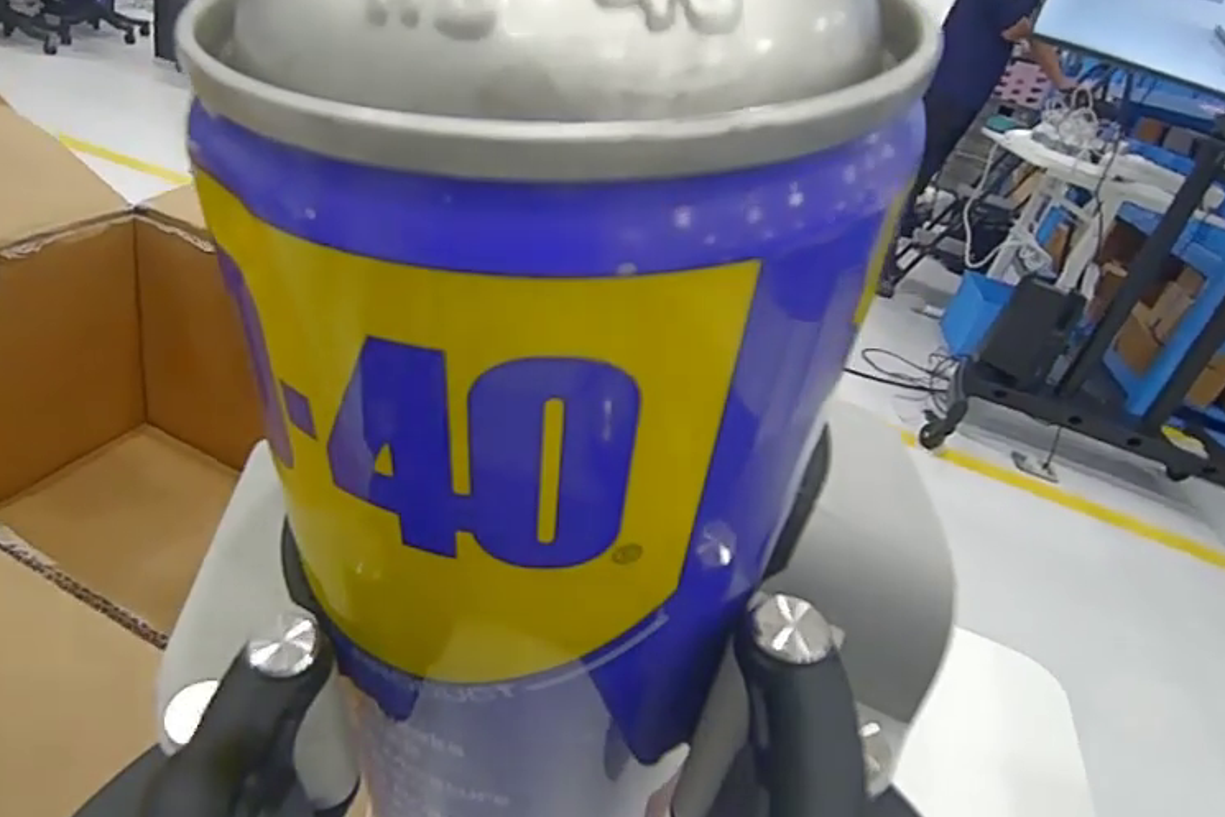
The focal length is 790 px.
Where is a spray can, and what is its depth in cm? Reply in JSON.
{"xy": [558, 115], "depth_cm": 5.4}
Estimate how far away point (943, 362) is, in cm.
285.1
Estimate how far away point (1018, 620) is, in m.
1.660
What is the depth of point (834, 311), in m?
0.066
